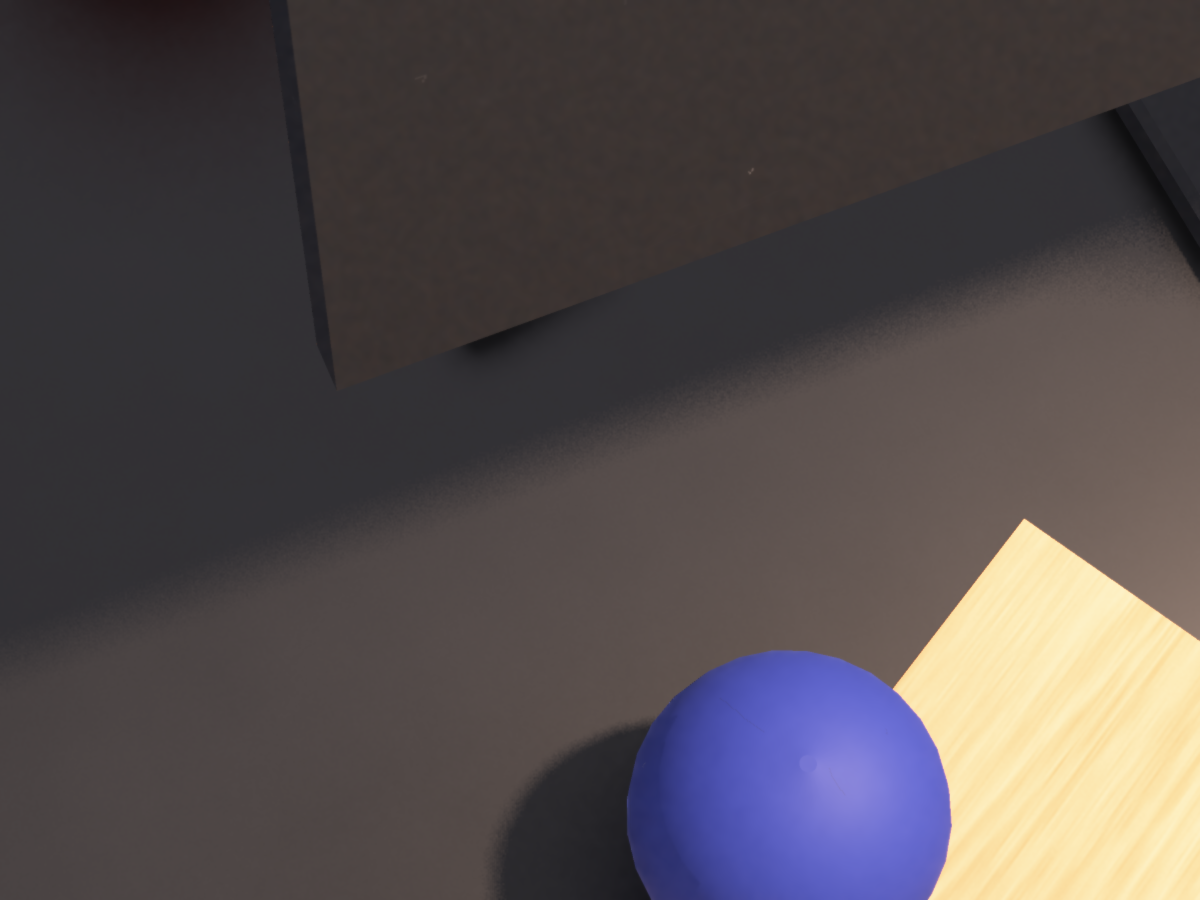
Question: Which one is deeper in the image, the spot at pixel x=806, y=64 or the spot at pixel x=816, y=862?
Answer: That's the spot at pixel x=816, y=862.

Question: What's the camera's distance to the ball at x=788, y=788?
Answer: That's 39.3 centimeters.

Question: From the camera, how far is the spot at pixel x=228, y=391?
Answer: That's 48.2 centimeters.

